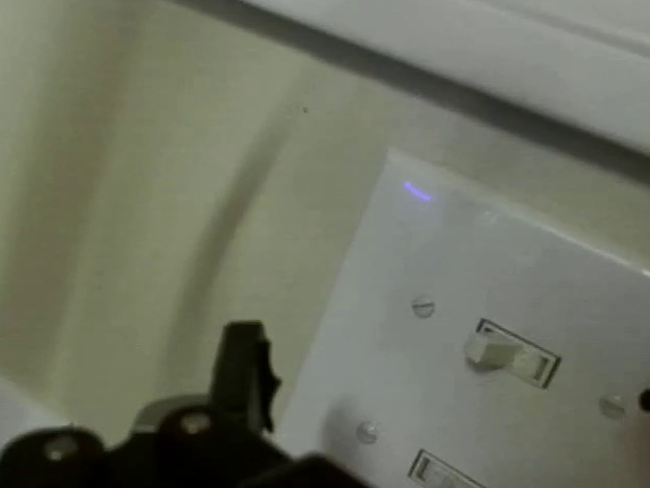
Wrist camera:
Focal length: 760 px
3D dist the white switch plate at (573, 439) to the surface at (38, 25) (inches):
9.8
